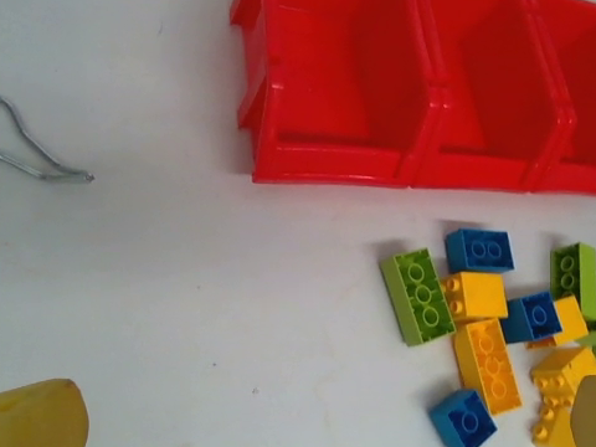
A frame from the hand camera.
Operator: Is it true that the orange-yellow brick at pixel (483, 359) is anywhere but the left half of the image?
Robot: Yes.
Operator: Ranking the objects by how close they appear to the image's bottom edge, closest first, does the long lime green brick at pixel (411, 277) rank above the orange-yellow brick at pixel (483, 359)?
Robot: No.
Operator: Which way should the camera turn, right or left, for the orange-yellow brick at pixel (483, 359) to still be visible after whatever is at the centre of the current view has left the frame?
Robot: Right.
